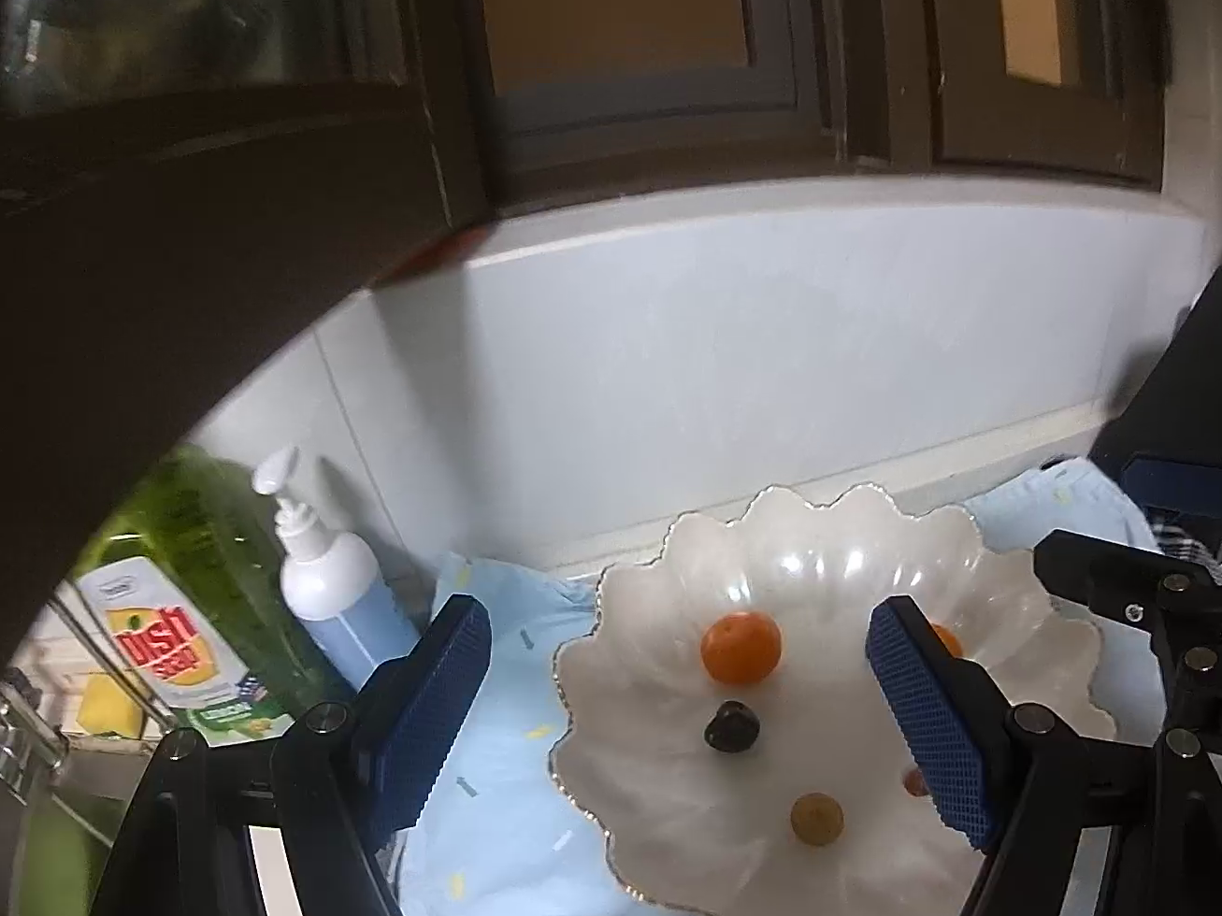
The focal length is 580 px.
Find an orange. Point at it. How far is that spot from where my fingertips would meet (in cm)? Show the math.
Where the fingertips would meet: at (678, 600), depth: about 13.1 cm
Orange: at (740, 647), depth: about 30.3 cm
Forward = object depth - fingertip depth = 30.3 - 13.1 = 17.2 cm
Right of the fingertips: about 3.4 cm
Down from the fingertips: about 7.4 cm
Straight-line distance = sqrt(forward^2 + right^2 + down^2) = sqrt(17.2^2 + 3.4^2 + 7.4^2) = 19.0 cm
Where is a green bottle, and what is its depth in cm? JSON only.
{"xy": [206, 583], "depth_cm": 19.7}
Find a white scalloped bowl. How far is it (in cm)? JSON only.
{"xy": [694, 824], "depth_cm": 23.8}
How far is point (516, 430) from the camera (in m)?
0.312
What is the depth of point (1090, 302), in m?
0.379
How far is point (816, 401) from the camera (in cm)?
35.6
